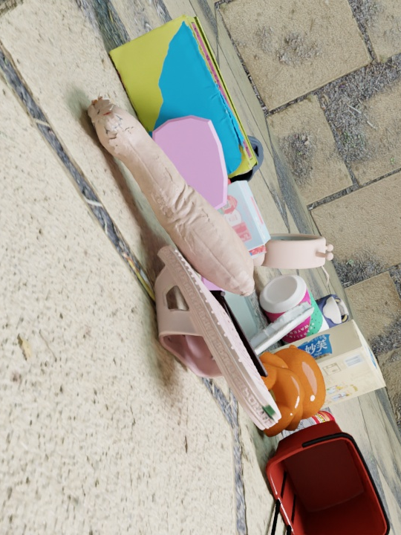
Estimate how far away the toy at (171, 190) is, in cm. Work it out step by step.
Edges: (93, 100), (249, 295)
True size across the view ≈ 28.0 cm
Size in pixels = √((249 - 93)² + (295 - 100)²) = 250 px
Focal length ≈ 680 px
Distance = focal length × true size / size in pixels = 680 × 28.0 / 250 = 76.2 cm
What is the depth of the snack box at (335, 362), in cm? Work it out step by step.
Edges: (275, 350), (353, 320)
True size across the view ≈ 13.8 cm
Size in pixels = √((353 - 275)² + (350 - 320)²) = 84 px
Distance = focal length × true size / size in pixels = 680 × 13.8 / 84 = 111.7 cm
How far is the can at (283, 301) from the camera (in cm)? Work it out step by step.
Edges: (274, 278), (305, 337)
True size across the view ≈ 12.2 cm
Size in pixels = √((305 - 274)² + (337 - 278)²) = 67 px
Distance = focal length × true size / size in pixels = 680 × 12.2 / 67 = 123.8 cm
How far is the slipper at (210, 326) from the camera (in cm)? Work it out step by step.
Edges: (158, 254), (280, 418)
True size across the view ≈ 20.3 cm
Size in pixels = √((280 - 158)² + (418 - 254)²) = 204 px
Distance = focal length × true size / size in pixels = 680 × 20.3 / 204 = 67.7 cm
